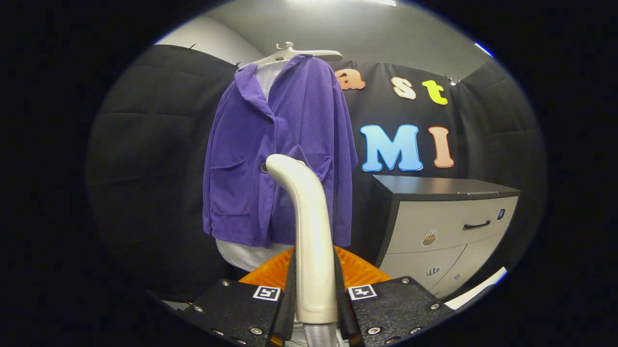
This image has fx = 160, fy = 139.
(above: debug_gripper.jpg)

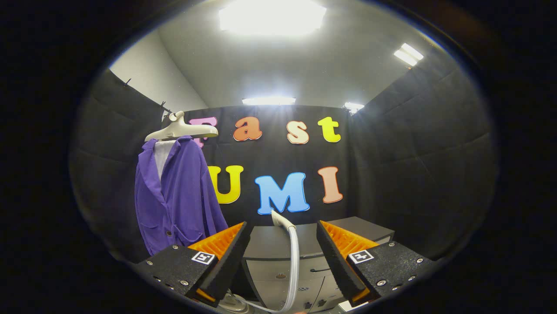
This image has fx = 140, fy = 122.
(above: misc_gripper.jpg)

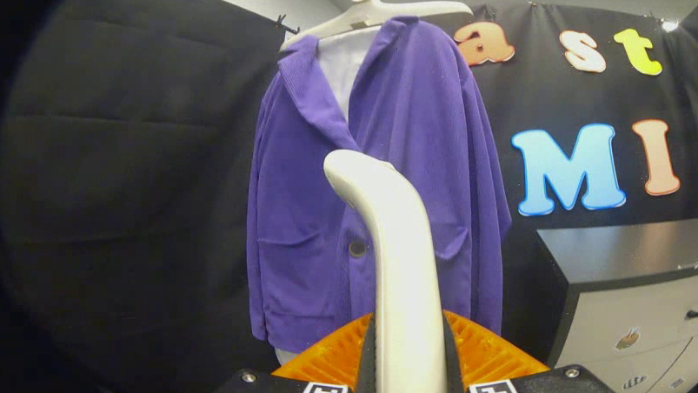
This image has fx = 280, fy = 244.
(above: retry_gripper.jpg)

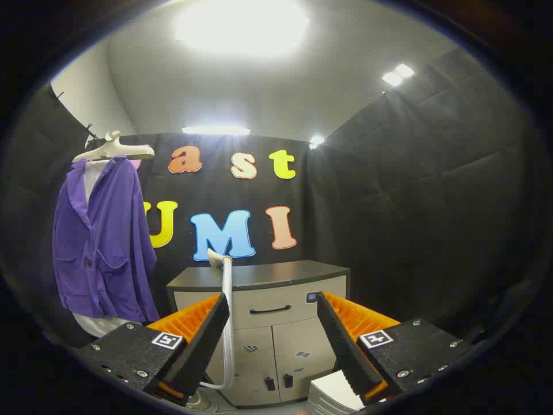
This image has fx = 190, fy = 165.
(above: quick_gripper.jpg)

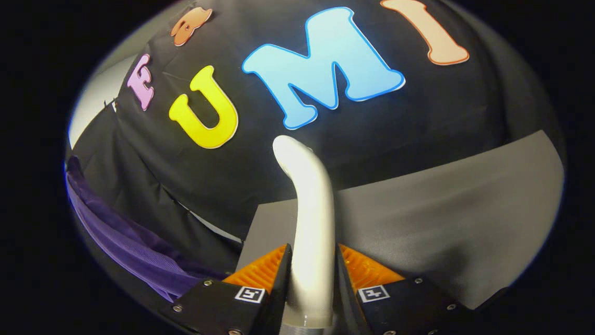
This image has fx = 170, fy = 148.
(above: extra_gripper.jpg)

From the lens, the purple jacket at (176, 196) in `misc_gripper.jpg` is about 34.0 centimeters away.
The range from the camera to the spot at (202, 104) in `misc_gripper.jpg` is 278.7 centimeters.
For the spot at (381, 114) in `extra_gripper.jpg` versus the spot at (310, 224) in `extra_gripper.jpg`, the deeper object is the spot at (381, 114) in `extra_gripper.jpg`.
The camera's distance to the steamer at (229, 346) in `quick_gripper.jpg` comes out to 29.0 centimeters.
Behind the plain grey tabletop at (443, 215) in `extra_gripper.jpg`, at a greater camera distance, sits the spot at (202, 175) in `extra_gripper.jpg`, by 60.7 centimeters.
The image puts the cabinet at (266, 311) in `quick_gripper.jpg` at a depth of 40.6 centimeters.
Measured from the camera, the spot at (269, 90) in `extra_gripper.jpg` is 42.8 centimeters away.
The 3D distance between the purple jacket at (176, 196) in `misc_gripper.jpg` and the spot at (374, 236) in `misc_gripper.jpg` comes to 67.0 centimeters.
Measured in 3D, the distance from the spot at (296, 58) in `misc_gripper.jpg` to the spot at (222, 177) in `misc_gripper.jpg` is 227.1 centimeters.
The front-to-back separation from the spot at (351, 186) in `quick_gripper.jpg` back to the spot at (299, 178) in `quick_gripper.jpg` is 34.5 centimeters.
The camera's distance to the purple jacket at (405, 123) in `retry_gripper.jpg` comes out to 34.2 centimeters.
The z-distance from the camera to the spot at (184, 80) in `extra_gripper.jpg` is 45.0 centimeters.
